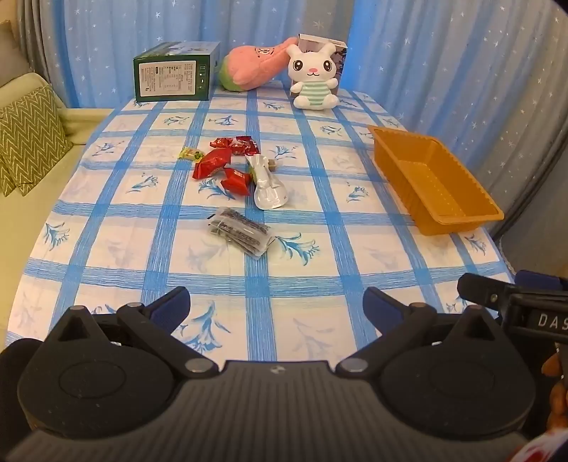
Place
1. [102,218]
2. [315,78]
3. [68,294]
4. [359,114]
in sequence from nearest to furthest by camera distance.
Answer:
[68,294], [102,218], [315,78], [359,114]

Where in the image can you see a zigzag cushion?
(28,139)

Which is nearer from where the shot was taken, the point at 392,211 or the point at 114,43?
the point at 392,211

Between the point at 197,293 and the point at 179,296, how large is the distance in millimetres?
178

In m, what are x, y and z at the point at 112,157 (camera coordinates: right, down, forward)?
(-0.318, -0.130, 0.428)

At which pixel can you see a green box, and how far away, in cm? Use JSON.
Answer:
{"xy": [174, 73], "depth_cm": 56.2}

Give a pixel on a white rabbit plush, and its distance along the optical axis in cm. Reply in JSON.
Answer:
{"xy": [312, 75], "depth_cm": 59.6}

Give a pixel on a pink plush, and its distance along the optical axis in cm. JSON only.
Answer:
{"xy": [254, 68], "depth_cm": 63.3}

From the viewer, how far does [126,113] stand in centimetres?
54.8

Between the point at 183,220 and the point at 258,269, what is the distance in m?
0.13

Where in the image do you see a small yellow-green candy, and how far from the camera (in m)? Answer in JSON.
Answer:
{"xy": [191, 154], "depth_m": 0.446}

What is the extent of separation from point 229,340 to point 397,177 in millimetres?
388

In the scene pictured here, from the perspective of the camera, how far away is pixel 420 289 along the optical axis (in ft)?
1.08

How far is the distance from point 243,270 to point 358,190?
261mm

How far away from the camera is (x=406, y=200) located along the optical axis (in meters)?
0.43

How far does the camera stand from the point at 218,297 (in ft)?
0.95

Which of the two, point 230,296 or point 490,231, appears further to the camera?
point 490,231

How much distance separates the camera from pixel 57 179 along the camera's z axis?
2.743ft

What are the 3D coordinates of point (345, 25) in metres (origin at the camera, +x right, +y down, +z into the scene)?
(0.236, -0.688, 0.703)

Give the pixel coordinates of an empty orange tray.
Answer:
[458, 217]

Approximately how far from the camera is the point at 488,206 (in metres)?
0.41

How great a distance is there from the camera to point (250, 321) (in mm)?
275

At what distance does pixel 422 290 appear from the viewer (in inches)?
12.89
